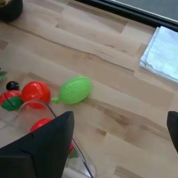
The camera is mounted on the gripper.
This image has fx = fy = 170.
How far must the arm move sideways so the gripper is aligned with the green fruit at (x=72, y=90)? Report lengths in mm. A rough figure will do. Digits only. Positive means left.
Answer: 80
Along the line the hand is pointing, how far ahead of the fingertips does the green fruit at (x=72, y=90) lie? Report lengths in mm. A rough figure will do. Digits only.
Answer: 196
